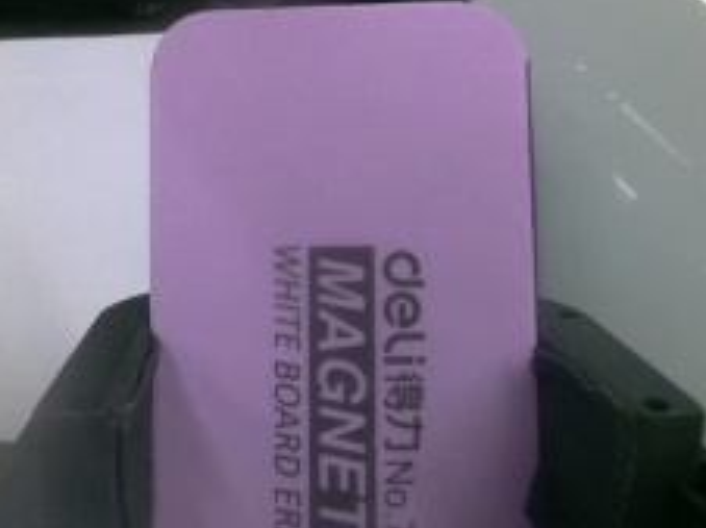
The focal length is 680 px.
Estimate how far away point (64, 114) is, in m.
0.368
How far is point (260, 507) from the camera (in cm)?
8.6
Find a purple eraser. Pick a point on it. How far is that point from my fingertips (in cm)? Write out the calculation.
Where the fingertips would meet: pixel (327, 342), depth ≈ 11.2 cm
Purple eraser: pixel (345, 320), depth ≈ 8.7 cm
Ahead = object depth - fingertip depth = 8.7 - 11.2 = -2.5 cm
Right of the fingertips ≈ 0.0 cm
Down from the fingertips ≈ -0.4 cm
Distance = √(ahead² + right² + down²) = √((-2.5)² + 0.0² + (-0.4)²) = 2.5 cm
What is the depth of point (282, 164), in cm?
8.9
